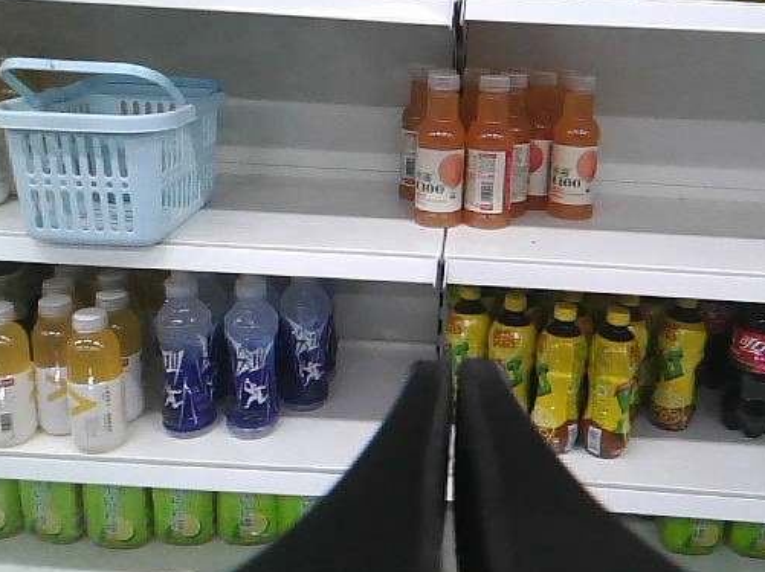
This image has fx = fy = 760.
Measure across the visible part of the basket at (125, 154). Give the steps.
Real size ~ 25.6 cm
Edges: (9, 148), (216, 159)
Size in the image = sqrt((216 - 9)**2 + (159 - 148)**2) = 207 px
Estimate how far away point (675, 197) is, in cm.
120.1
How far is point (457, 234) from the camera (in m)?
0.970
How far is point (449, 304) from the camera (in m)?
1.093
